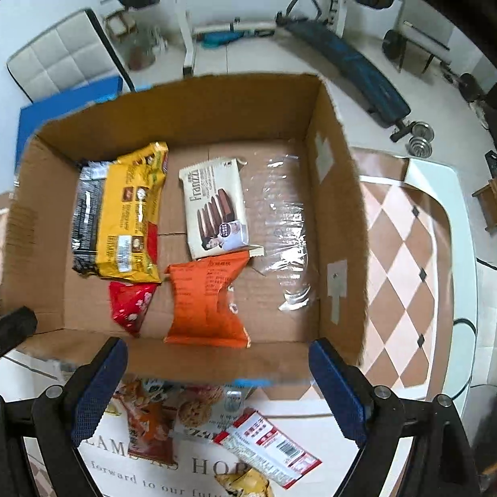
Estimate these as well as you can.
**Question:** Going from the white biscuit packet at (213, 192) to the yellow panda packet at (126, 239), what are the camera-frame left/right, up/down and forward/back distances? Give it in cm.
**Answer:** left 9.3 cm, down 4.7 cm and forward 0.7 cm

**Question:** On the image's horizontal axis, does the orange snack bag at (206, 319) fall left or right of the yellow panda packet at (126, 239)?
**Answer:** right

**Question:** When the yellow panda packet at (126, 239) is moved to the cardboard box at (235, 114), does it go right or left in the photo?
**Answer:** right

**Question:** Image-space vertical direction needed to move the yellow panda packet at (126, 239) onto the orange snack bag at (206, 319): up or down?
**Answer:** down

